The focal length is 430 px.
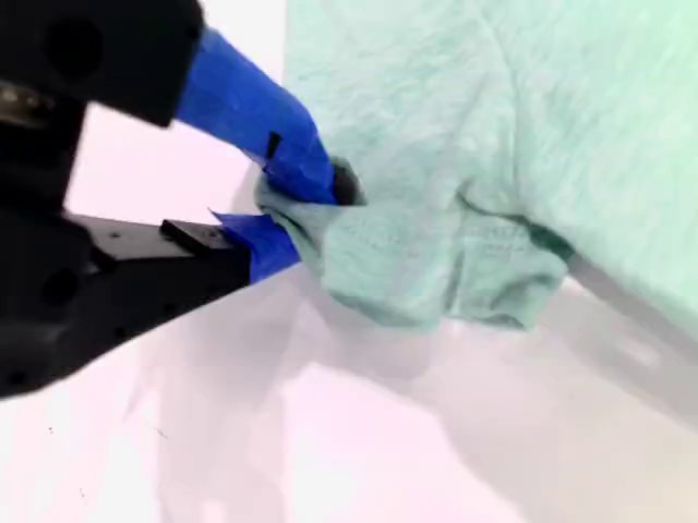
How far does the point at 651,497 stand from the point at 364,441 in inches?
1.74

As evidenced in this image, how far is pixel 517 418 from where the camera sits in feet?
0.208

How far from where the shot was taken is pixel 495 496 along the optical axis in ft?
0.213

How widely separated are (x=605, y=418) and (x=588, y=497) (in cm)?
1.1

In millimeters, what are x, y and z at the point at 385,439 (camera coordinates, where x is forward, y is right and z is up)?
(77, 6, -31)

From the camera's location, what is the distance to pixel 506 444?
0.211ft

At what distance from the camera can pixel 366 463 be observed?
0.079m

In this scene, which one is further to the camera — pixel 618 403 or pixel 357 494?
pixel 357 494

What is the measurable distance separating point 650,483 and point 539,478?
14mm

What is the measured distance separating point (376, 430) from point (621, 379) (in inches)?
1.62

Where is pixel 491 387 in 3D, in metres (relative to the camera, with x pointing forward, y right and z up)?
(0.066, 0.022, -0.019)

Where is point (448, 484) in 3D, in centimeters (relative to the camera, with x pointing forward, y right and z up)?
(7.0, 1.6, -3.5)

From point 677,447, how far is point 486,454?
2.5cm

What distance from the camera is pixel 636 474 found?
54mm

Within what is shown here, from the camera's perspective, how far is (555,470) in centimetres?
6.0

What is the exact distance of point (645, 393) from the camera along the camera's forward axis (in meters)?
0.054

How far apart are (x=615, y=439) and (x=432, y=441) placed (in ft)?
0.089

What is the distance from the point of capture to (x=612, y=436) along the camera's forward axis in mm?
56

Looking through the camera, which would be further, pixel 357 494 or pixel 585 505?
pixel 357 494

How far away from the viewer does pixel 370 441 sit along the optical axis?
0.259ft
